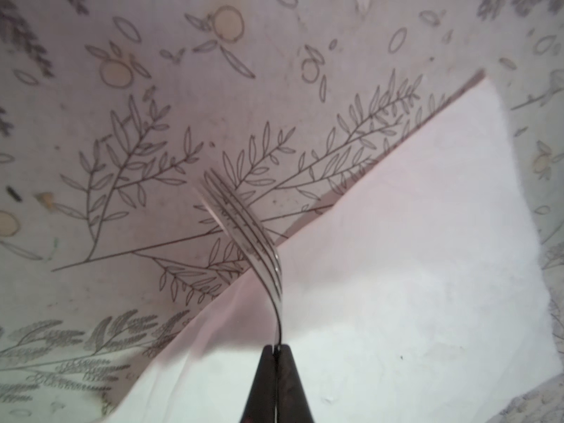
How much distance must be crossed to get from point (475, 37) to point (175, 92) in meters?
0.101

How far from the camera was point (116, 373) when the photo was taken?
0.093 metres

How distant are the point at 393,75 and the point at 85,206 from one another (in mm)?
108

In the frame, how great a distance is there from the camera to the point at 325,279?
99 mm

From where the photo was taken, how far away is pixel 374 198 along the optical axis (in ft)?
0.305

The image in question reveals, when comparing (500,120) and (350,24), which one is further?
(500,120)

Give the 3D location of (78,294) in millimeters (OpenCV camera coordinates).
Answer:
(-72, 28, 81)

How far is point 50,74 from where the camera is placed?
0.208 ft

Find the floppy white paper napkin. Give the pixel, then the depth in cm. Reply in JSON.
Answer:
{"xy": [406, 274], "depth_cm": 10.7}

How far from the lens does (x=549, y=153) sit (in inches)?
4.15

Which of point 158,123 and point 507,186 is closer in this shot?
point 158,123

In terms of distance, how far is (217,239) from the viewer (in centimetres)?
8.6

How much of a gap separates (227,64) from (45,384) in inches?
5.15

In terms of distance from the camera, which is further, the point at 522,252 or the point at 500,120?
the point at 522,252

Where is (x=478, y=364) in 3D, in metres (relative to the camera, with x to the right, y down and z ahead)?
(0.116, 0.084, 0.138)

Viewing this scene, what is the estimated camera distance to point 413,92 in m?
0.086

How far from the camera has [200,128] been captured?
75mm

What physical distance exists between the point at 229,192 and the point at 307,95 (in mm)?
40
